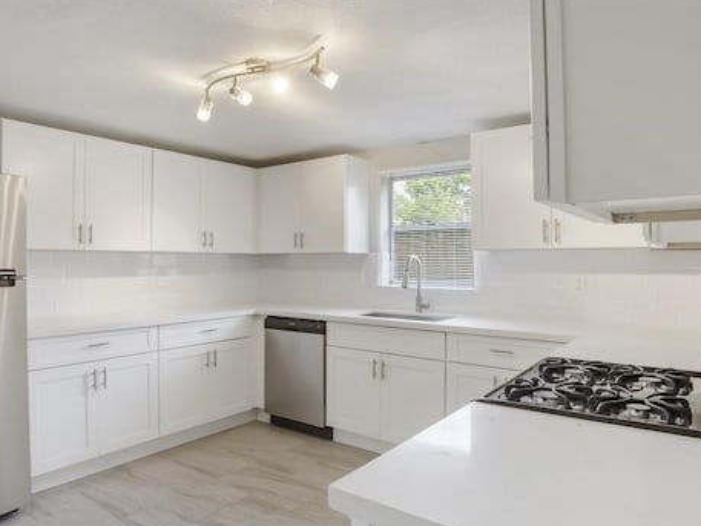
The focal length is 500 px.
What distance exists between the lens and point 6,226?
251 cm

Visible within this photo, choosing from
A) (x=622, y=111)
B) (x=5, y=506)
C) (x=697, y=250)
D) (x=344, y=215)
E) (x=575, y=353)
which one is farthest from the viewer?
(x=344, y=215)

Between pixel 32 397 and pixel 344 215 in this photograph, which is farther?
pixel 344 215

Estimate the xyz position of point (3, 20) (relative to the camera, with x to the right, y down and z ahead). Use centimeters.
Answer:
(-135, -95, 192)

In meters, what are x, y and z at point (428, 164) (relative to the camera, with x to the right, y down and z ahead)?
(0.60, -0.76, 3.95)

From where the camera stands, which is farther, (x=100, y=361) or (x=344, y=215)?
(x=344, y=215)

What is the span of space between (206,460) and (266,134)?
234 centimetres

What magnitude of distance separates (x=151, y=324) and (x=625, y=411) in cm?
288

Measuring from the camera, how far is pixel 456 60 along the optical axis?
2393mm

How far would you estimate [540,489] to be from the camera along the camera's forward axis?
81cm

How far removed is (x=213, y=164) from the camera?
4159mm

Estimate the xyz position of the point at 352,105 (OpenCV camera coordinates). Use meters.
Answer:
(0.00, -0.94, 3.02)

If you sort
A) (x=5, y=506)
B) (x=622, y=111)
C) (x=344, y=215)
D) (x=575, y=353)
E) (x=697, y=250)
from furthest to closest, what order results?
(x=344, y=215)
(x=697, y=250)
(x=5, y=506)
(x=575, y=353)
(x=622, y=111)

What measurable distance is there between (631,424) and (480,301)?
2581mm

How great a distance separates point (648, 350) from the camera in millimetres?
2136

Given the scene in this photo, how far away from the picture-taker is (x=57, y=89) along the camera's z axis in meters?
2.68

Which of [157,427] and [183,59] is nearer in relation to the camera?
[183,59]

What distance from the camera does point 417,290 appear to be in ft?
12.7

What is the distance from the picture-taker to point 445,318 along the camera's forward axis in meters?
3.51

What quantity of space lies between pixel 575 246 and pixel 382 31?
1.77 m

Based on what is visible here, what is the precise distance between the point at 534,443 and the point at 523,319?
249 centimetres

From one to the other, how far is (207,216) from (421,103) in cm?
201

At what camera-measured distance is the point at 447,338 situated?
314cm
